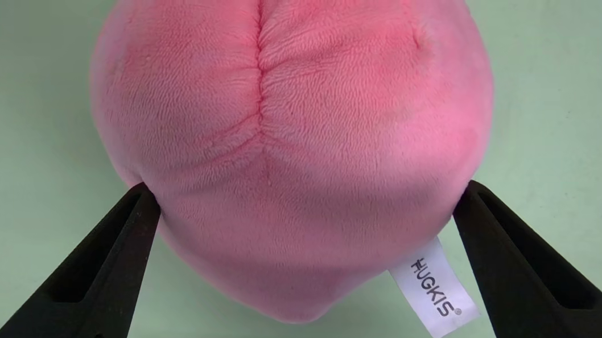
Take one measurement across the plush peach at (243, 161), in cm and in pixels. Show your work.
Physical size ~ 9.8 cm
Edges: (112, 161), (480, 161)
Apparent size = 480 - 112 = 368 px
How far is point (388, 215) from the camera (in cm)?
9.2
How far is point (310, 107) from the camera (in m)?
0.080
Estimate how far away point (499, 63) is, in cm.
15.8
